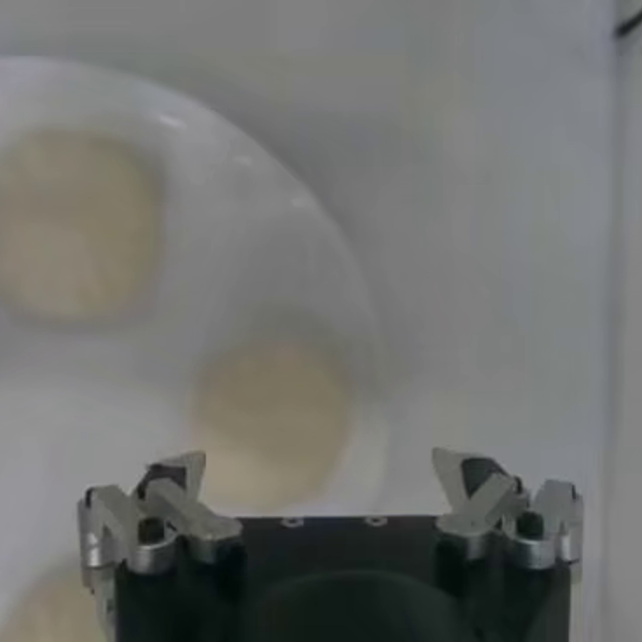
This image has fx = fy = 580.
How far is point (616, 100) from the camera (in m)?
0.399
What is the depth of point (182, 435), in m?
0.293
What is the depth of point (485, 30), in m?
0.377
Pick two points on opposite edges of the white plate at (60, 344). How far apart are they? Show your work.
Real size ≈ 23.1 cm
Opposite edges: (60, 63), (60, 557)
Size in the image = 557 − 63 = 494 px
